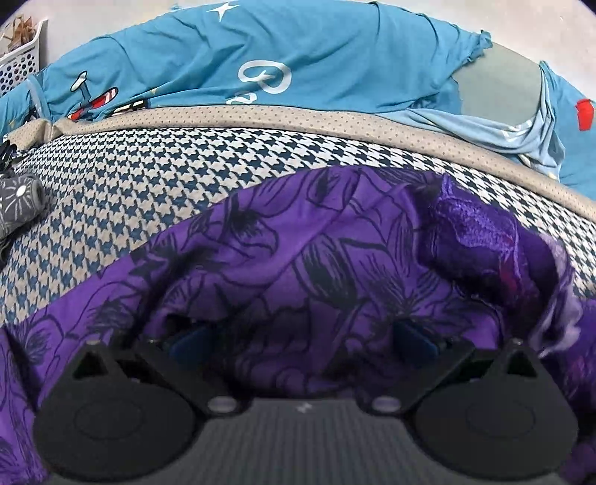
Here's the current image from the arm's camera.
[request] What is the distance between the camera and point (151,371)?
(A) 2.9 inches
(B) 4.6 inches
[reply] A
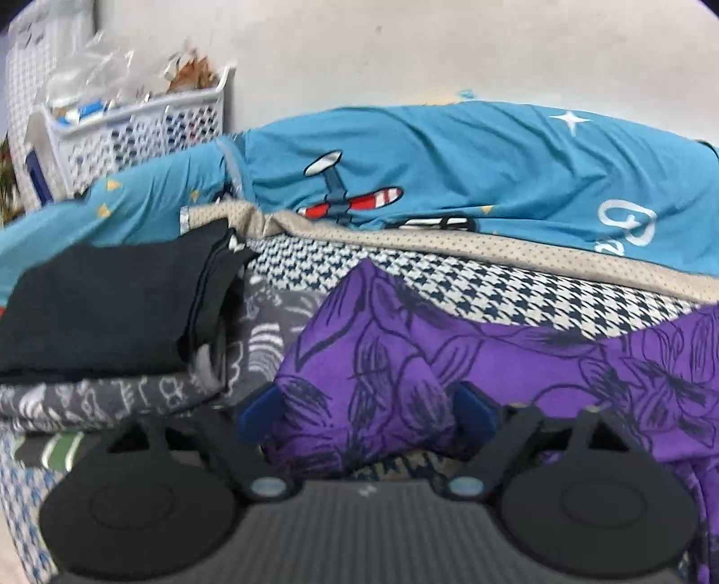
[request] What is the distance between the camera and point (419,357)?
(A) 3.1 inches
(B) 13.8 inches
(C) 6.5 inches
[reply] C
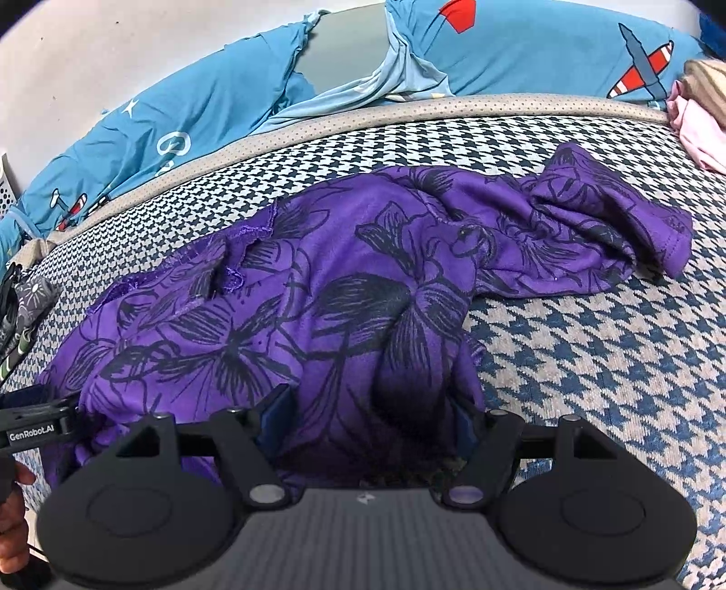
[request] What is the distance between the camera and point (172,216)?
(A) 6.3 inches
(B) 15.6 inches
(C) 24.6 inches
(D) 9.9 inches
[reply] B
